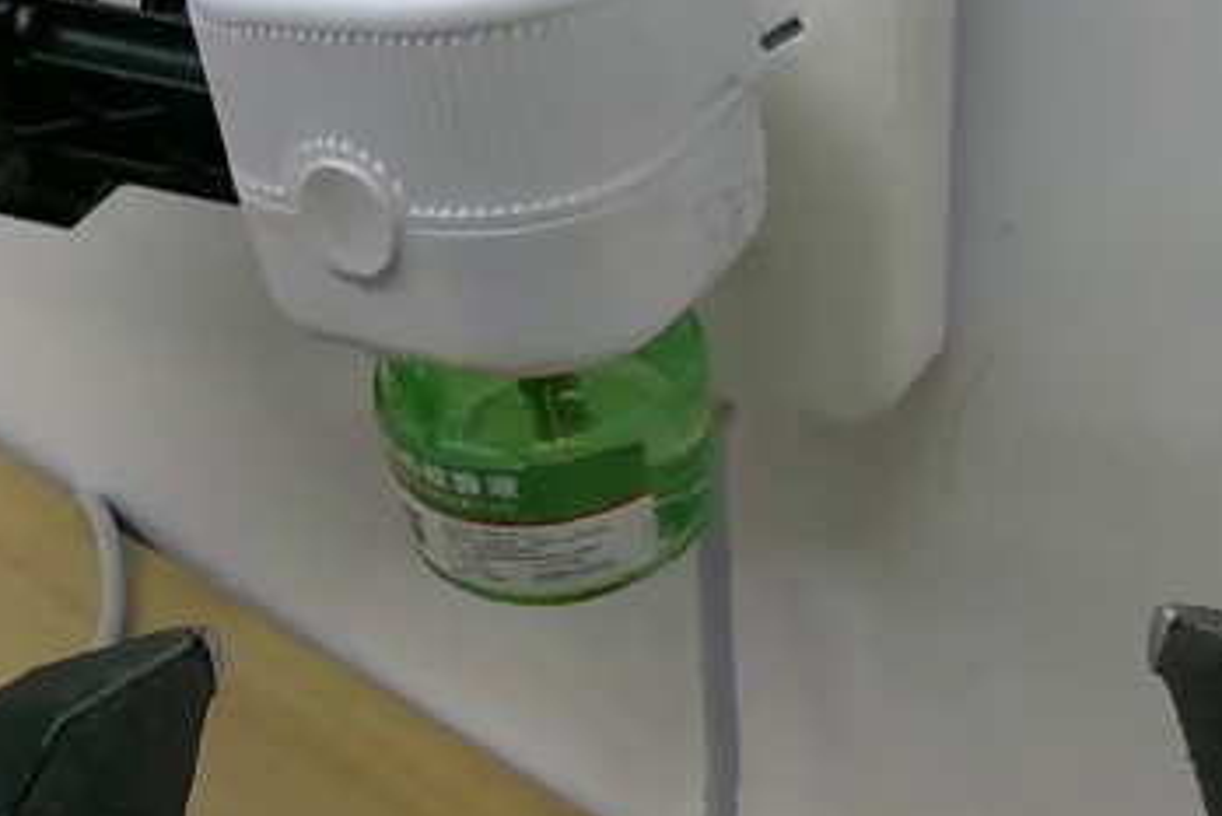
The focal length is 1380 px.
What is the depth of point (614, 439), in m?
0.176
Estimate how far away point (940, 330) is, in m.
0.237
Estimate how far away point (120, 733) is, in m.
0.084
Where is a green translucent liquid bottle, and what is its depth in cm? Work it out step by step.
Location: (544, 464)
Edges: (400, 495), (712, 446)
Span in the image = √((712 - 400)² + (495 - 446)²) = 316 px
True span ≈ 4.4 cm
Distance = focal length × true span / span in the image = 1380 × 4.4 / 316 = 19.2 cm
